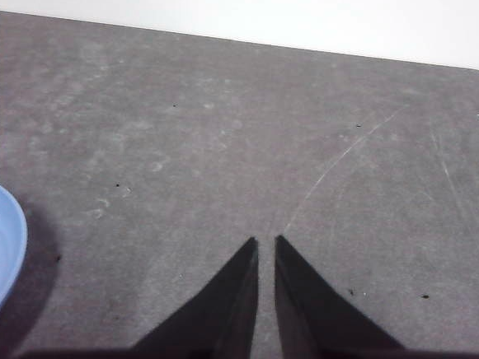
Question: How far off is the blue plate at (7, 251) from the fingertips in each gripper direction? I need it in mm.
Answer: left: 166 millimeters, down: 69 millimeters and forward: 98 millimeters

